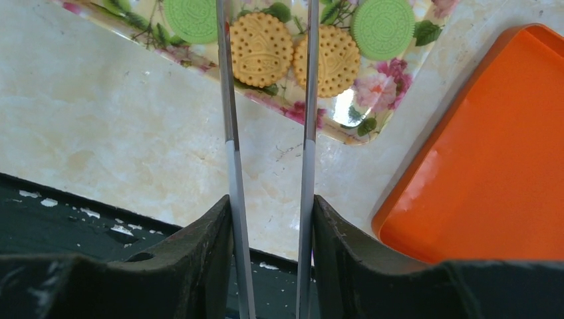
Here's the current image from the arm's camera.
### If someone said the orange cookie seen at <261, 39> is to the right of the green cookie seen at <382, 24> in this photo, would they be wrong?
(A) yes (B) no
(A) yes

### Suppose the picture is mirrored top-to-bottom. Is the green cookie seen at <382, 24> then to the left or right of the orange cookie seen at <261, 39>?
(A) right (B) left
(A) right

